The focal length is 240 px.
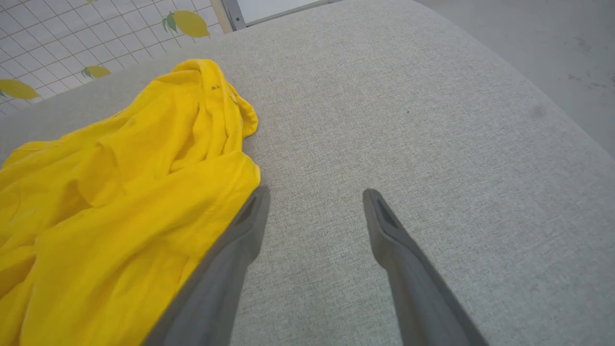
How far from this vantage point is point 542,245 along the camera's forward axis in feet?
0.483

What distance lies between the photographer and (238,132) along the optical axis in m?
0.181

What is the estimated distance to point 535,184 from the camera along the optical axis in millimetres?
167

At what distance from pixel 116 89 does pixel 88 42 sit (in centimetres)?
62.7

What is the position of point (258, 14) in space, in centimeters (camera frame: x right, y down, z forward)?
(-19.5, -61.6, 91.3)

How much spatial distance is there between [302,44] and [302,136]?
0.484ft

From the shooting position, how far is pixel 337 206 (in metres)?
0.171

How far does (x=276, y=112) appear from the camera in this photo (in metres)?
0.223

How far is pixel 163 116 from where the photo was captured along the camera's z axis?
0.187 meters

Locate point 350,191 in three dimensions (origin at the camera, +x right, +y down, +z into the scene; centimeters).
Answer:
(3.1, 1.5, 17.6)

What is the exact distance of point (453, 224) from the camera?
159 mm

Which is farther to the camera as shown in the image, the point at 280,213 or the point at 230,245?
the point at 280,213

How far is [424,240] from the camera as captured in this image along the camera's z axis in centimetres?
15.6

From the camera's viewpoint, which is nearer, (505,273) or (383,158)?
(505,273)

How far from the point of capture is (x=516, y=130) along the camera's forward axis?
19.1cm

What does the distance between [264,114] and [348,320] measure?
17.7 cm

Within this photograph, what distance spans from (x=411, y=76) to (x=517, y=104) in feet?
0.315

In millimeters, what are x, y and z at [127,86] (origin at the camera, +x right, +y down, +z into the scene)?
(-223, -105, 283)

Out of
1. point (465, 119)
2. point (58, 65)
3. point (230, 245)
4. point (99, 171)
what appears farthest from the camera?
point (58, 65)

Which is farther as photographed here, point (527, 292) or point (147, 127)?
point (147, 127)

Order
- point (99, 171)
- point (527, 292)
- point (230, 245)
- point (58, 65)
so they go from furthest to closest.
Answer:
point (58, 65) > point (99, 171) > point (527, 292) > point (230, 245)

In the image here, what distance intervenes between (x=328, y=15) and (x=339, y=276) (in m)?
0.337

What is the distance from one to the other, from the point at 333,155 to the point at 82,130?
240mm
